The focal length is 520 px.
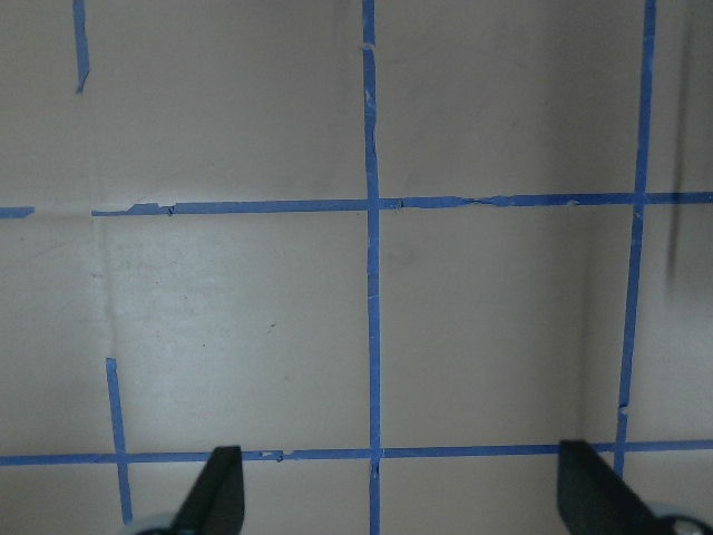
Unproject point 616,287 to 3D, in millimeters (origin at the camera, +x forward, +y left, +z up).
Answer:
(477, -238, -18)

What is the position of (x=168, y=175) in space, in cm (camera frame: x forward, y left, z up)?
(45.8, 16.8, 8.1)

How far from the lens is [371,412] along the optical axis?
0.496m

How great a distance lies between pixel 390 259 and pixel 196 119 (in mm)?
209

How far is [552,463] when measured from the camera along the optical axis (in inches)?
19.94

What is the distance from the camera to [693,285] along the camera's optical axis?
0.478m

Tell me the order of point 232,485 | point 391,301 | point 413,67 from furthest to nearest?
point 391,301 > point 413,67 > point 232,485

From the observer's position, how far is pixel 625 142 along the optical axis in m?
0.456

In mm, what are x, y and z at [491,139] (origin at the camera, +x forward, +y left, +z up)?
(455, -117, 112)

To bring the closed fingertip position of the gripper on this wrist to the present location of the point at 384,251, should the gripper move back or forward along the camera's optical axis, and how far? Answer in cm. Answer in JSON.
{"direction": "forward", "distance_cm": 31.1}

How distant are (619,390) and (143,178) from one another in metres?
0.483

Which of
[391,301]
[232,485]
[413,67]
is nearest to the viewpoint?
[232,485]

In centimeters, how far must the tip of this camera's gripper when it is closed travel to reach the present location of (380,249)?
31.9

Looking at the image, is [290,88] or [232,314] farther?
[232,314]

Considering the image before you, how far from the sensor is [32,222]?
0.464m

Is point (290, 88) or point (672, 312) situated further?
point (672, 312)

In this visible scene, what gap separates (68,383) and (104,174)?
201 millimetres

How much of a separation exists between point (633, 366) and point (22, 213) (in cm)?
57.9

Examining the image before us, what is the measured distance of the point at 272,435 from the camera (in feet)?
1.640

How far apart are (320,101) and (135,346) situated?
0.921ft

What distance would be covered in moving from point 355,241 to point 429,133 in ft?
0.377

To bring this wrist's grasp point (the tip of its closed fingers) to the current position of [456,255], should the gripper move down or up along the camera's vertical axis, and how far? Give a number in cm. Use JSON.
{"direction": "up", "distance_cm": 6.8}

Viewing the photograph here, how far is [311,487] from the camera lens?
50.9 centimetres

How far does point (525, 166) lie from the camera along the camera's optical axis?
45.9 centimetres

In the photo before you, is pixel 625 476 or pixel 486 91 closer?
pixel 486 91

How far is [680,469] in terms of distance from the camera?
50.9cm

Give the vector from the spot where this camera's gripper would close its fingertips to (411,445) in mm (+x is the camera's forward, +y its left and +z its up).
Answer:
(342, -39, -114)
